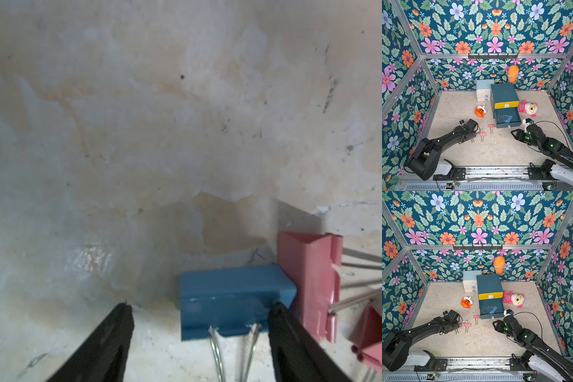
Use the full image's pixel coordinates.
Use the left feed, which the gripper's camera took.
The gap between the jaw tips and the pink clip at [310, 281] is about 48 millimetres.
